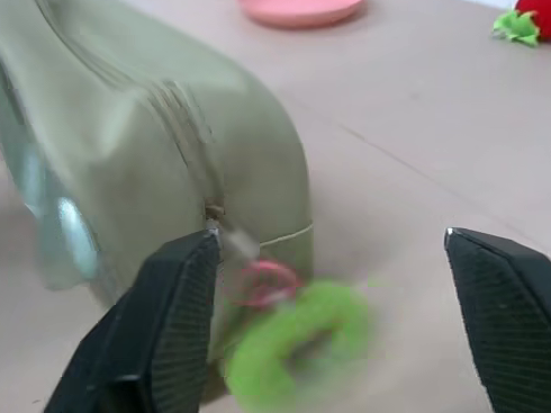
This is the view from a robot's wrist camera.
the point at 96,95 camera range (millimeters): 161
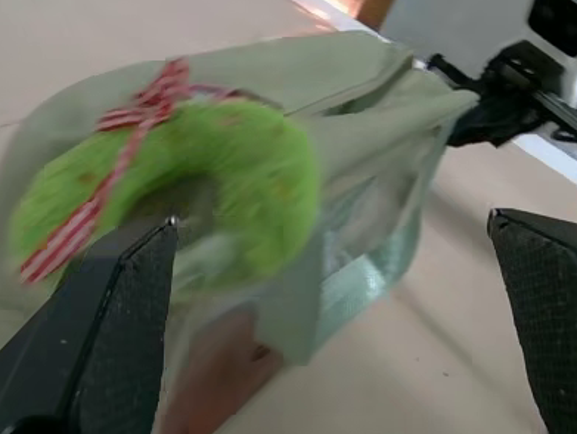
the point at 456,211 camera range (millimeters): 530
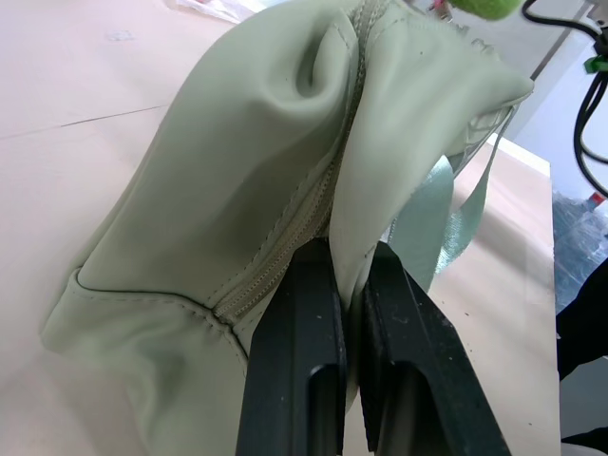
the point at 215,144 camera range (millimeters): 85
